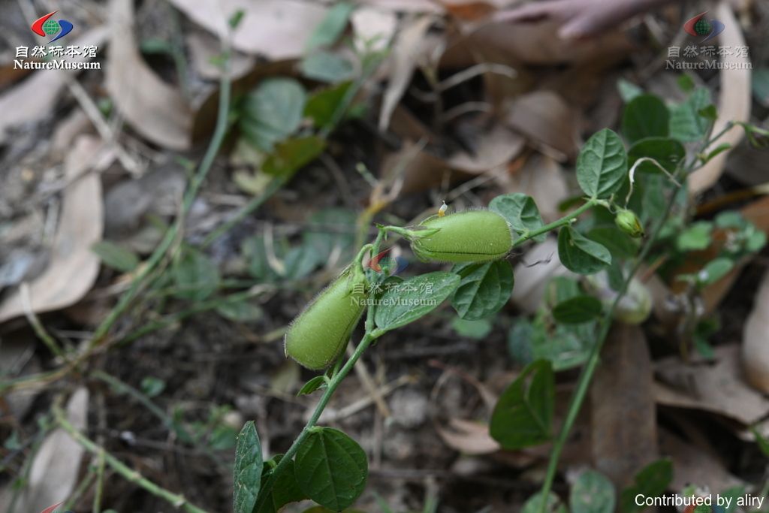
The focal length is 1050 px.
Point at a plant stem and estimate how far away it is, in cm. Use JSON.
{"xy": [595, 361], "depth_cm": 34.3}
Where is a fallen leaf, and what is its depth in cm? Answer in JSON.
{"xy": [623, 407], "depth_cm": 36.9}
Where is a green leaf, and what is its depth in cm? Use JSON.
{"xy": [526, 408], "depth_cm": 34.4}
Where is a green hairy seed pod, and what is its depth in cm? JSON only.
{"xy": [327, 321], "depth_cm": 28.0}
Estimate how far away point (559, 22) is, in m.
0.45
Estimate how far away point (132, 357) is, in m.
0.41
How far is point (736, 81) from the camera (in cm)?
43.6
